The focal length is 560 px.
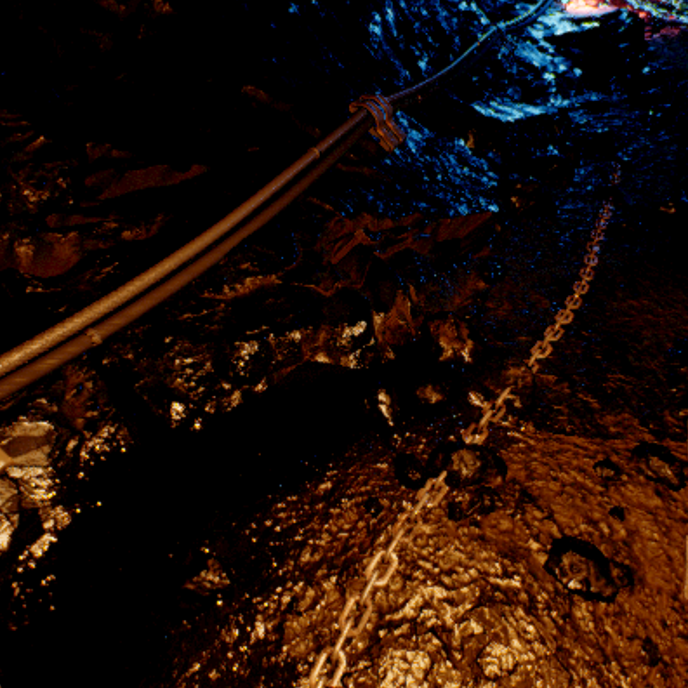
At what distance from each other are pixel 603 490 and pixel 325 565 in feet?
3.48

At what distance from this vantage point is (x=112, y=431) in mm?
2073

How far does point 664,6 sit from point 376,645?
1353 cm

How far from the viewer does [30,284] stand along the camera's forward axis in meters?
2.32

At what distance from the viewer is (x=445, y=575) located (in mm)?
1737

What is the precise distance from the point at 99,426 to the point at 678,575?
206 cm

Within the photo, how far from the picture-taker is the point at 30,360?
2.08 m

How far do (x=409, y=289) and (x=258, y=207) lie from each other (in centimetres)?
88

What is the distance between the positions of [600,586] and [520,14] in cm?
753

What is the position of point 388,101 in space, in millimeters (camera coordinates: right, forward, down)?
(305, 3686, -1614)

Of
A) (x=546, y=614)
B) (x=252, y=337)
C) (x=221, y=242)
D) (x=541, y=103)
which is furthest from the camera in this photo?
(x=541, y=103)

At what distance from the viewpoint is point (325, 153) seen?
3501 mm

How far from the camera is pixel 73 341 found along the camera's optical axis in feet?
6.79

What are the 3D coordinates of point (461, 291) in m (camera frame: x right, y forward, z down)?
(0.62, 2.90, -0.28)

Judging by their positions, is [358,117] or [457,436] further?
[358,117]

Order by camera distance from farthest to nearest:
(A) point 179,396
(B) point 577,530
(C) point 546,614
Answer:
(A) point 179,396
(B) point 577,530
(C) point 546,614

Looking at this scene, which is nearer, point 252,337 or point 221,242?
point 252,337

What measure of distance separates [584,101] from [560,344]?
13.4 feet

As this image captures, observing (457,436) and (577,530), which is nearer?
(577,530)

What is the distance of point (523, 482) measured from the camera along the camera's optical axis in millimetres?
2018

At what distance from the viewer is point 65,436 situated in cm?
198

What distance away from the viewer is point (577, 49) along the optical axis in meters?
6.61

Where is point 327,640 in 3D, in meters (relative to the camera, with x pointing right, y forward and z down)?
(-0.04, 1.59, 0.84)
